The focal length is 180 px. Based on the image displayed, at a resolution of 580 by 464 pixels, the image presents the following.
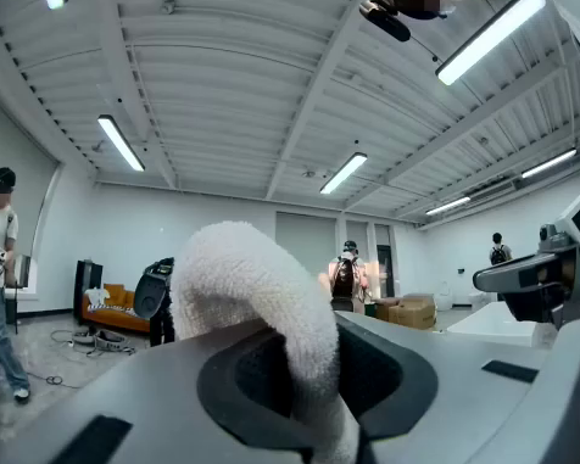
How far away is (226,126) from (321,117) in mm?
1237

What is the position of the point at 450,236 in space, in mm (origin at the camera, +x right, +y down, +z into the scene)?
(4699, 201, 4250)

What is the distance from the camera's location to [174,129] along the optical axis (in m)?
2.154

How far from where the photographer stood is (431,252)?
4.806 meters

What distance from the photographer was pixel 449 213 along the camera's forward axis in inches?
162.99

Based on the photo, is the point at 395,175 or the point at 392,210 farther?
the point at 392,210

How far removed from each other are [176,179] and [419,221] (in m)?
6.438

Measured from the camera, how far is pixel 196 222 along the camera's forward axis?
11.566 feet

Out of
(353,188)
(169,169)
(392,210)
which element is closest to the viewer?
(169,169)

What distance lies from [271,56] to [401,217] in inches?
196.46

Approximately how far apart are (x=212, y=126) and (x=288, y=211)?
249.3 cm

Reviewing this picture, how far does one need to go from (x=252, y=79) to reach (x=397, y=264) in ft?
16.975

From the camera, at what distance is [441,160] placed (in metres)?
2.468

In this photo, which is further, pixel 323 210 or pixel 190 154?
pixel 323 210

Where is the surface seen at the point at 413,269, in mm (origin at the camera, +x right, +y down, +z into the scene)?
(3618, 1167, 4667)

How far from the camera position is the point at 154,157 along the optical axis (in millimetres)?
2444

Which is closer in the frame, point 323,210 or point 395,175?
point 395,175

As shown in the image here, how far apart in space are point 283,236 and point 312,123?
99.39 inches

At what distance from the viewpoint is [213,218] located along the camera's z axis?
3654 millimetres

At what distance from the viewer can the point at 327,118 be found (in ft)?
6.562

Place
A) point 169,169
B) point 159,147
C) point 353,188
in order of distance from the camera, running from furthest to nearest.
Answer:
point 353,188 > point 169,169 > point 159,147

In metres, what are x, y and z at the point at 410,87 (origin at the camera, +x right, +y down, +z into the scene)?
(1.244, -1.555, 1.373)

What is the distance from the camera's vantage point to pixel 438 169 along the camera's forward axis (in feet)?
9.069
